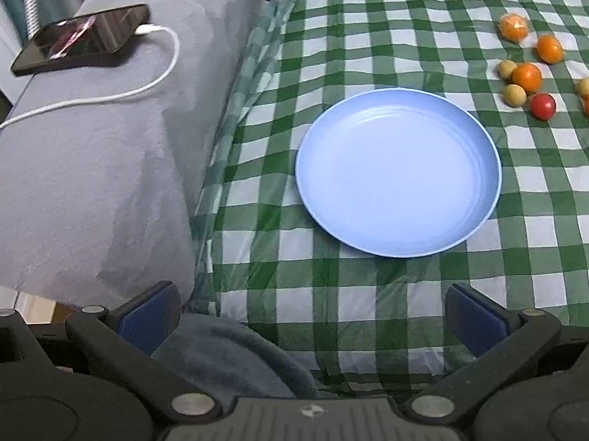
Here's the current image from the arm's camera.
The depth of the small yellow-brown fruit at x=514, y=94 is 16.7 in.
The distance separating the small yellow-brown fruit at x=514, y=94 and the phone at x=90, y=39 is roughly 17.8 in.
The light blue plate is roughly 7.8 in across.
